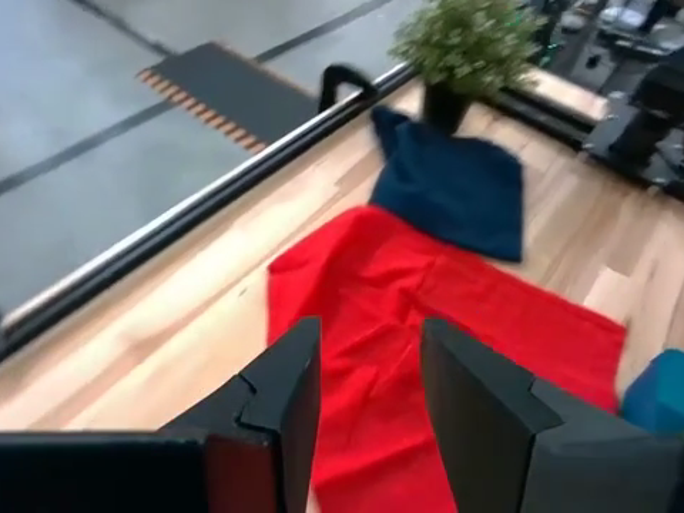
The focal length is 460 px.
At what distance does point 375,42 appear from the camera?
2.69m

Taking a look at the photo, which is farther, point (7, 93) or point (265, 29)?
point (265, 29)

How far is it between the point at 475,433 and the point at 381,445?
367 mm

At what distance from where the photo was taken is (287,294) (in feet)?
1.62

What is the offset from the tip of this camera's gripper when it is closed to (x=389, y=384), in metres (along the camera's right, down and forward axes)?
(0.037, 0.103, 0.335)

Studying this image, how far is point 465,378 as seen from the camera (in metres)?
0.08

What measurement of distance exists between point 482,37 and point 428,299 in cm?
32.4

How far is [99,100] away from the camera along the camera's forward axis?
2.08 meters

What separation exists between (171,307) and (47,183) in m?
1.61

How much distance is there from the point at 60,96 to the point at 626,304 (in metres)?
2.36

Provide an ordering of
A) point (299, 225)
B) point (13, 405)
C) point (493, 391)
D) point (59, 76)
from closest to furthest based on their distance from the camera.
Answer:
point (493, 391) < point (13, 405) < point (299, 225) < point (59, 76)

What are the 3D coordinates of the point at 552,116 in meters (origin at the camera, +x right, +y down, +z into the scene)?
(0.345, -0.231, 0.761)

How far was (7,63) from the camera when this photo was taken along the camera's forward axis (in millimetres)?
2178

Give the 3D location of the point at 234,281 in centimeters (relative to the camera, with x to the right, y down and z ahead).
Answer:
(-12.0, 2.8, 51.4)

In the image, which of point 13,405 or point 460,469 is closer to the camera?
point 460,469

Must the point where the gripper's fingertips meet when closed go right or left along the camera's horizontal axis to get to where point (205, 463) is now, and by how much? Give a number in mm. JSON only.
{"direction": "left", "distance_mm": 19}

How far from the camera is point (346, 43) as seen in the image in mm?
2638

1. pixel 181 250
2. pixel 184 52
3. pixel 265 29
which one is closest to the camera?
pixel 181 250

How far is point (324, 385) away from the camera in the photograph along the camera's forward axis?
44.5 centimetres

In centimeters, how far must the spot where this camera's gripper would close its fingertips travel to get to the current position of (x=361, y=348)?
36.7

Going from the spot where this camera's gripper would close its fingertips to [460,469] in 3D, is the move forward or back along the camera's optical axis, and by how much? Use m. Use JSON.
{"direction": "back", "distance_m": 0.027}

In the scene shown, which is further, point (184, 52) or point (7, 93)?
point (184, 52)

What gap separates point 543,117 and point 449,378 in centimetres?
77.4

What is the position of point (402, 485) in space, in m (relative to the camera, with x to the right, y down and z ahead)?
(0.052, 0.198, 0.397)

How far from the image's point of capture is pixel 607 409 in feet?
1.47

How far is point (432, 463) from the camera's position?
1.345 feet

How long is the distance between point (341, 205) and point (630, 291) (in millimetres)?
370
